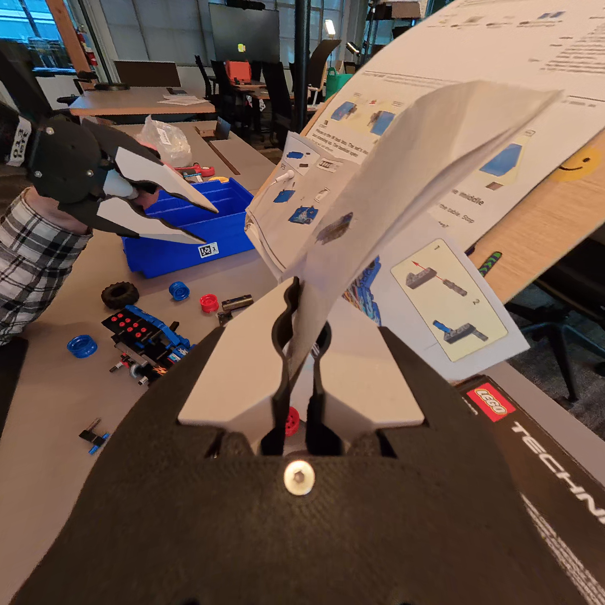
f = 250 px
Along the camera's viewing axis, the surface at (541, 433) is 0.149 meters out.
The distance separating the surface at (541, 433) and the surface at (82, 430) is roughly 0.457 meters.
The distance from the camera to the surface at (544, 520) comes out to 0.121 meters.
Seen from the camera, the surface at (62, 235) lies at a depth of 0.317 meters.
